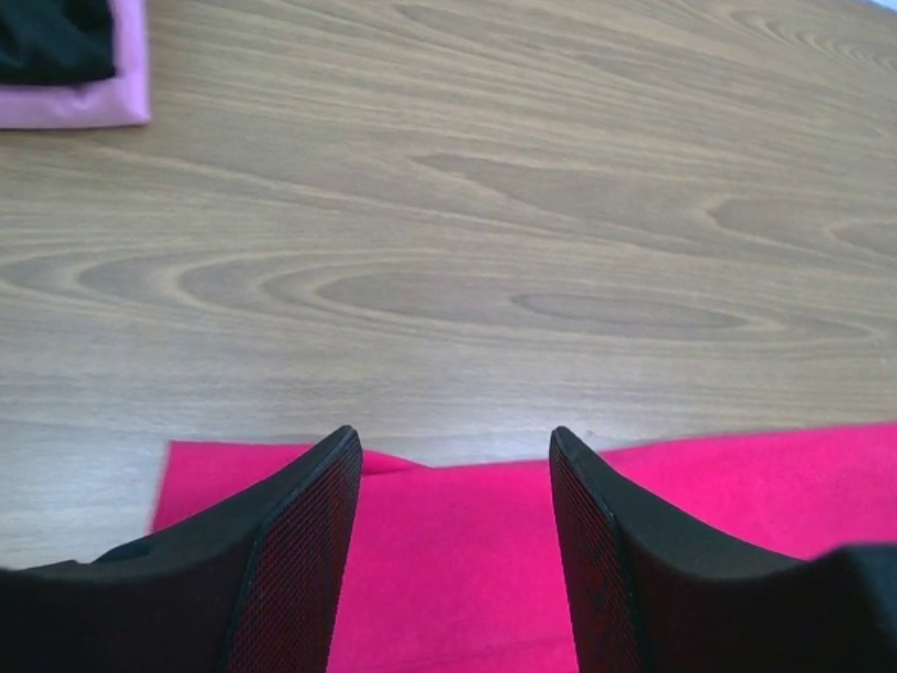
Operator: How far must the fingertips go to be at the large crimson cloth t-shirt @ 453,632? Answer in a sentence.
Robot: I estimate 13.0 cm.
